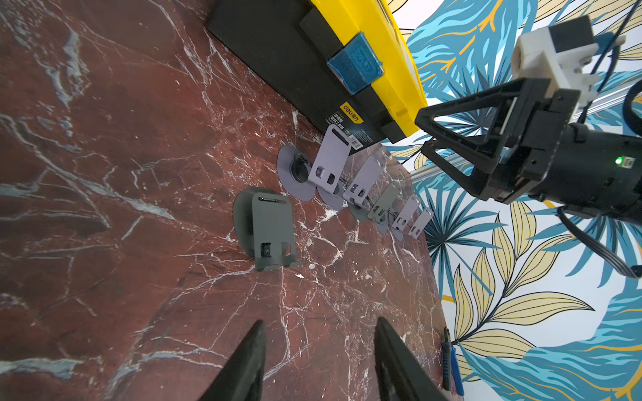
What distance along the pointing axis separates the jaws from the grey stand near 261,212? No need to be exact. 16 cm.
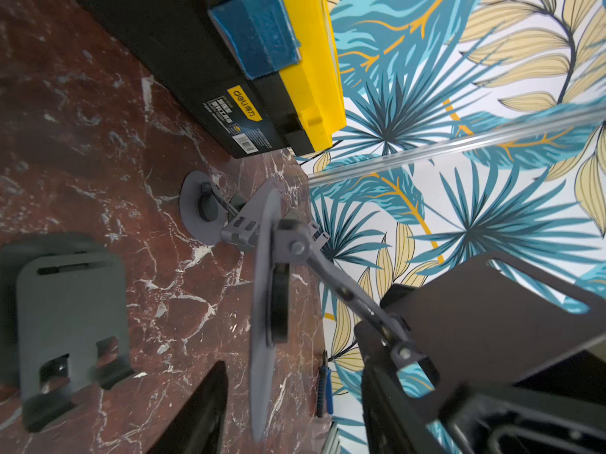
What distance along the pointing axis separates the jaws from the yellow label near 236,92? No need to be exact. 25 cm.
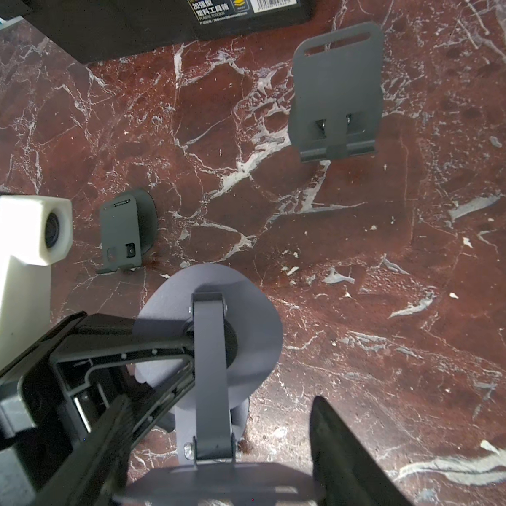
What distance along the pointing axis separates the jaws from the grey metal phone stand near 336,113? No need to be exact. 18 cm.
